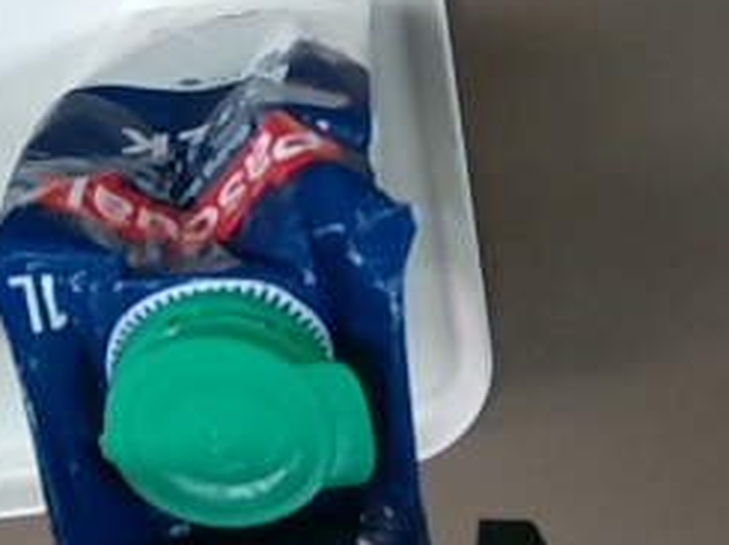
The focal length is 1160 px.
Is a gripper opening of 3 inches too small to fit around the green cap at (233,415)? Write 1 for yes and 0 for no.
0
If the camera stays put, does the green cap at (233,415) need to go right or left to end up horizontally centred?
right
